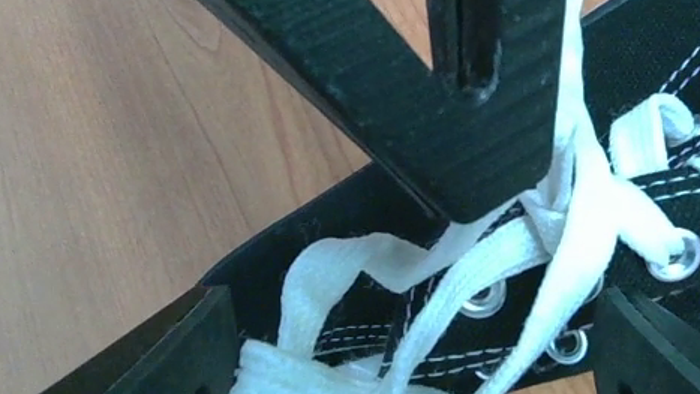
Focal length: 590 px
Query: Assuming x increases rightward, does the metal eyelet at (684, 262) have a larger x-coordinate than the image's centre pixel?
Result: yes
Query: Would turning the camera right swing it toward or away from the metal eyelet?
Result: toward
